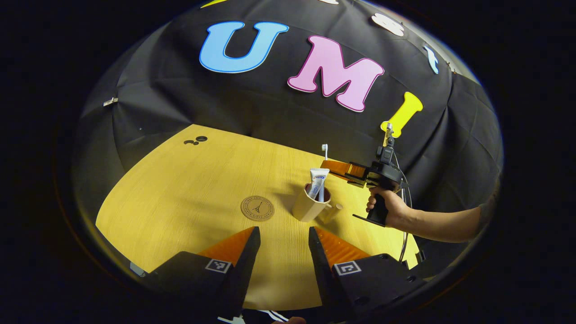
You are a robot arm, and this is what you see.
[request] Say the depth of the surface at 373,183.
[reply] 11.0 inches
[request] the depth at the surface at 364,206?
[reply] 20.1 inches
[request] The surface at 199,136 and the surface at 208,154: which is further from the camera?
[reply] The surface at 199,136
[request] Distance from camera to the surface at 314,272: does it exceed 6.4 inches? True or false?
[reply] True
